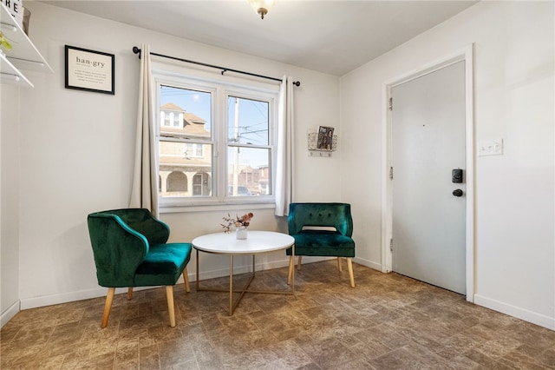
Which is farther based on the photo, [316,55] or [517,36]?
[316,55]

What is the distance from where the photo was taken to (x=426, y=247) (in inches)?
110

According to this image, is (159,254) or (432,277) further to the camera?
(432,277)

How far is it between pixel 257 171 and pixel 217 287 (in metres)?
1.45

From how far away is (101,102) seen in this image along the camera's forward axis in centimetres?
251

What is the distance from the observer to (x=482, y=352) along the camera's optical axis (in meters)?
1.65

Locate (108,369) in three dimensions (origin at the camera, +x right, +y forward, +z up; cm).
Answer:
(-94, 150, -102)

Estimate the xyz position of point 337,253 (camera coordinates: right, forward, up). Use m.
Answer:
(0.60, 2.69, -0.67)

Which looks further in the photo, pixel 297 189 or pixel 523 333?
pixel 297 189

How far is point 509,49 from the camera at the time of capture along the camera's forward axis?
6.93ft

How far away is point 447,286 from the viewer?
103 inches

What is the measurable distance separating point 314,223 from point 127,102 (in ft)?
7.68

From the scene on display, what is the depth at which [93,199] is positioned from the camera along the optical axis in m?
2.47

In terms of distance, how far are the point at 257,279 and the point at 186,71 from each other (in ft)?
7.70

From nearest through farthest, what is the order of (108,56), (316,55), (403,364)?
(403,364) → (108,56) → (316,55)

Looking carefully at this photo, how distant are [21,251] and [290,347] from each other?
2311mm

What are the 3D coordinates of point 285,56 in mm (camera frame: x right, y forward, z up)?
(99, 3273, 1545)

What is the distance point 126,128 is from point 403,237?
3.12 meters

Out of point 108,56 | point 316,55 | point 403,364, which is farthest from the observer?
point 316,55

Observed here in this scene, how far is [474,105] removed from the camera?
2.33 meters

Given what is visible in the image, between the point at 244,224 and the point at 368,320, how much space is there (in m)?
1.30

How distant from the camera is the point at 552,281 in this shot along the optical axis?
1.90 m

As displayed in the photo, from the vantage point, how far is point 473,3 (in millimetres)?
2287
